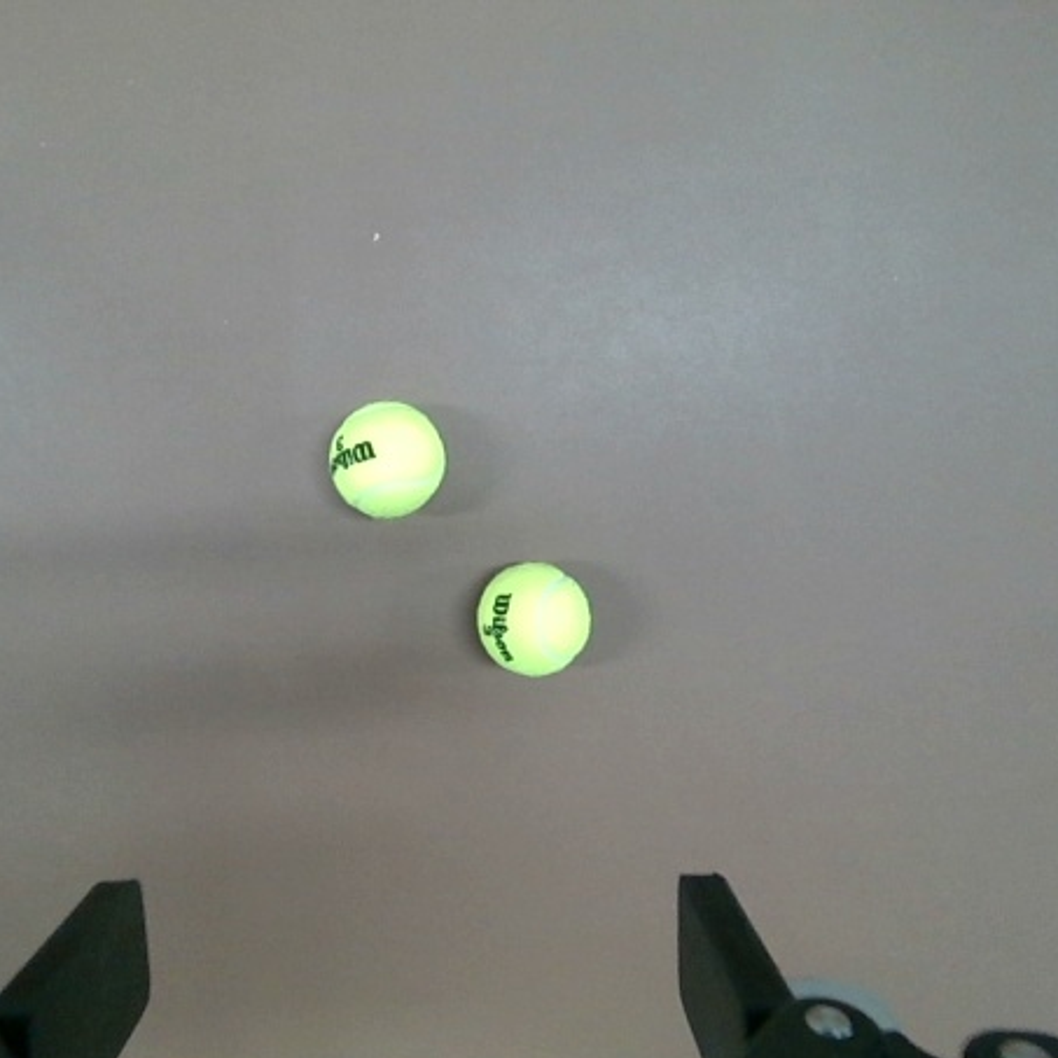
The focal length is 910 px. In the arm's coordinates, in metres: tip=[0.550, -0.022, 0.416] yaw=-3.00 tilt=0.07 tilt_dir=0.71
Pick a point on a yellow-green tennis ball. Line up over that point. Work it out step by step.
Yellow-green tennis ball: pixel (386, 444)
Going straight down, the gripper lands at: (487, 556)
Error right in the image ≈ -0.054 m
Error up in the image ≈ 0.073 m
Image right, in the arm's axes = (cos(yaw), sin(yaw)) = (cos(-3.00), sin(-3.00)) = (-0.990, -0.141)
Image up, in the arm's axes = (-sin(yaw), cos(yaw)) = (0.141, -0.990)
Move = error right × image right + error up × image up = -0.054 × (-0.990, -0.141) + 0.073 × (0.141, -0.990) = (0.064, -0.065) m
Target = tip + move = (0.550, -0.022) + (0.064, -0.065) = (0.614, -0.087) m
Distance to move = √(0.064² + (-0.065)²) = 0.091 m
Lined up to begin with (within 0.02 m)? 0.091 ≥ 0.02, so no
